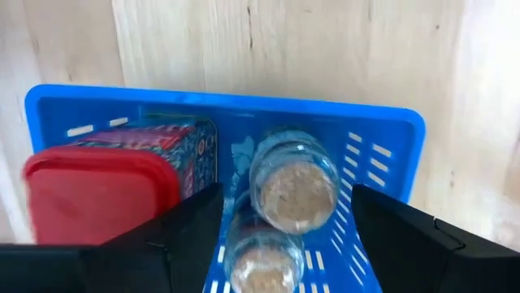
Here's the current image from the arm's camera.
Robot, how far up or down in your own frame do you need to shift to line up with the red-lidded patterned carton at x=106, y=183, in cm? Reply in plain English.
Relative to where the jaws point in the wrist view, the red-lidded patterned carton at x=106, y=183 is 1.9 cm up.
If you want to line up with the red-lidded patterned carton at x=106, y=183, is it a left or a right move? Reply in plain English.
In the photo, the red-lidded patterned carton at x=106, y=183 is found to the left of the gripper.
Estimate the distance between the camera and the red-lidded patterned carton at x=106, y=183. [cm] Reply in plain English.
From where the picture was taken, the red-lidded patterned carton at x=106, y=183 is about 7.7 cm away.
